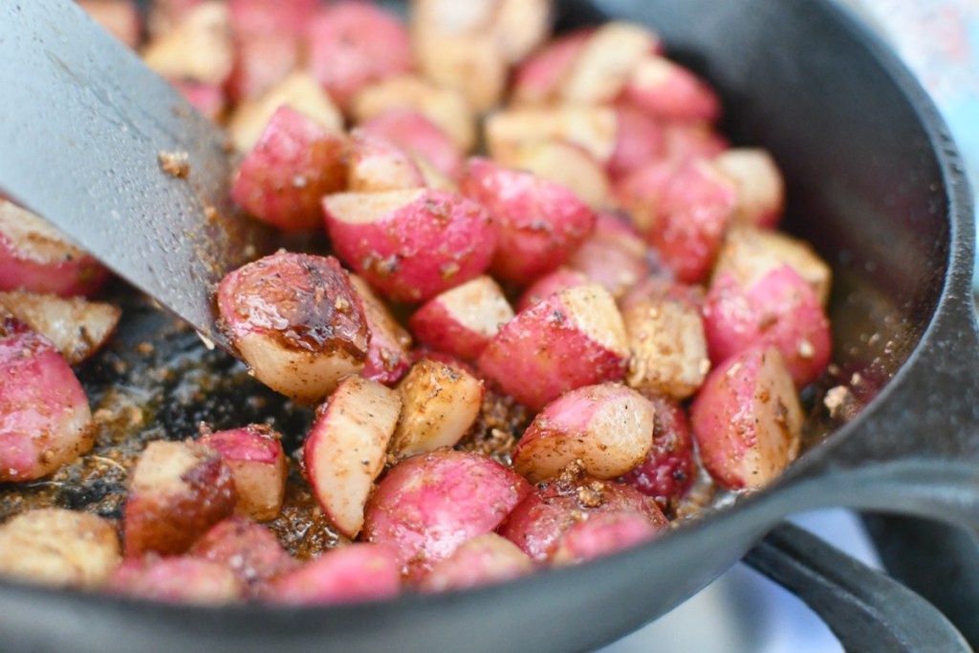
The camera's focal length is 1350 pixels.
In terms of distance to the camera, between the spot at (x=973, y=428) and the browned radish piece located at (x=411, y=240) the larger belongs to the browned radish piece located at (x=411, y=240).
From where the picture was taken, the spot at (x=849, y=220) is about 26 cm away.
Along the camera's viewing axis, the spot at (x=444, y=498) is 20 cm out.
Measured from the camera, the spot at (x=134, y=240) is 21 cm away.
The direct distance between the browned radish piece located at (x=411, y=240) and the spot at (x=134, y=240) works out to 4 cm.
